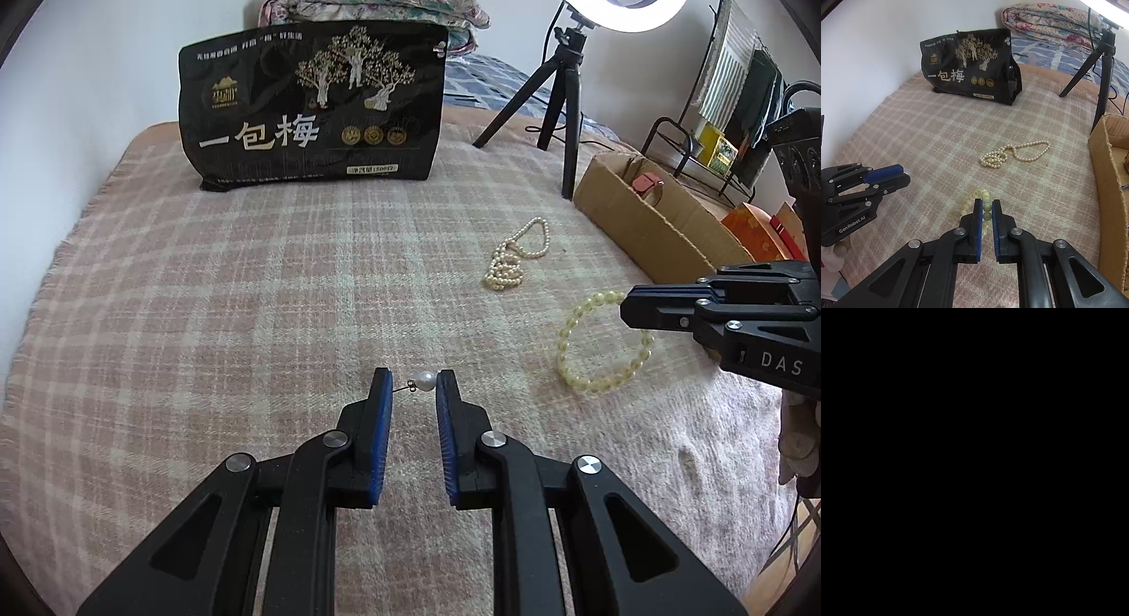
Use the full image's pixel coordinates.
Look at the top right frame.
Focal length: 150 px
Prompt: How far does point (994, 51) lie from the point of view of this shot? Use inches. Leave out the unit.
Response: 8.1

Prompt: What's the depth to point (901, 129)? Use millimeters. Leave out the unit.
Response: 297

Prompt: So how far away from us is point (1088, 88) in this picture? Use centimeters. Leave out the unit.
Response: 27.8

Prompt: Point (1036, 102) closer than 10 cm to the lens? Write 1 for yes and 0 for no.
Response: 0

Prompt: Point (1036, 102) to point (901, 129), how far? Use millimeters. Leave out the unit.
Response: 294

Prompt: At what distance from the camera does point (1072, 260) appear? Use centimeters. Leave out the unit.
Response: 4.1

